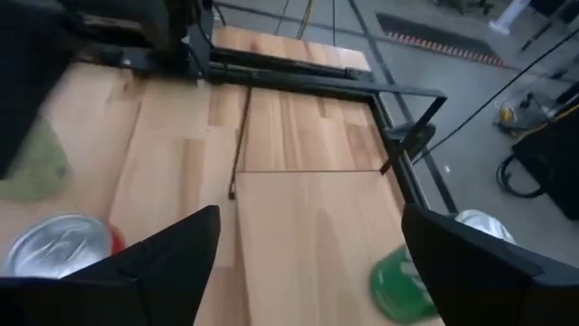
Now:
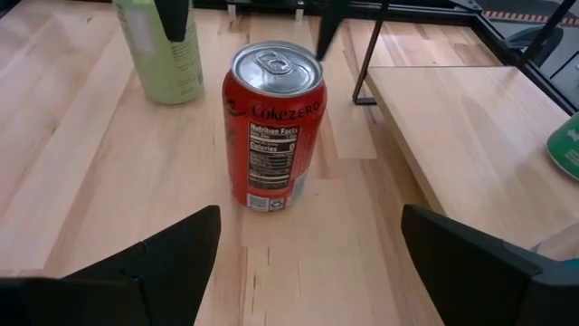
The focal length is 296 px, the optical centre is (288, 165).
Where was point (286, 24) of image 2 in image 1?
[186, 91]
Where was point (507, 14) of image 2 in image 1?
[445, 48]
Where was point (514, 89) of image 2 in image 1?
[369, 199]
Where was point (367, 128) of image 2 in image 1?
[233, 229]
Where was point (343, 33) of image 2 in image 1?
[244, 105]
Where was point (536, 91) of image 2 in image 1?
[387, 204]
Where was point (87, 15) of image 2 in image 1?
out of view
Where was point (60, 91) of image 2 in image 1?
out of view
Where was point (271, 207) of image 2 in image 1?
out of view
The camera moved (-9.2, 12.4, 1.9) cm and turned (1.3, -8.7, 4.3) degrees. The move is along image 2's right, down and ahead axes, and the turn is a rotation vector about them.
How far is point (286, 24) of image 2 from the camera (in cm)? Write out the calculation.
Same point in image 1: (186, 91)
Lens distortion: small
Without the rotation = (186, 91) rotated by (-1.3, 8.7, -4.3) degrees = (230, 107)
Parallax in y = 107 - 24 = 83 px
Pixels from centre = 107 - 165 = -58 px
Depth = (focal length · move down - pixels from centre · move ahead) / parallax = (296 · 12.4 - (-58) · 1.9) / 83 = (3670.4 - (-110.2)) / 83 = 3780.6 / 83 = 45.5 cm
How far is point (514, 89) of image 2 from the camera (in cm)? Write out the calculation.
Same point in image 1: (369, 199)
Lens distortion: small
Without the rotation = (369, 199) rotated by (-1.3, 8.7, -4.3) degrees = (423, 200)
Parallax in y = 200 - 89 = 111 px
Pixels from centre = 200 - 165 = 35 px
Depth = (focal length · move down - pixels from centre · move ahead) / parallax = (296 · 12.4 - 35 · 1.9) / 111 = (3670.4 - 66.5) / 111 = 3603.9 / 111 = 32.5 cm
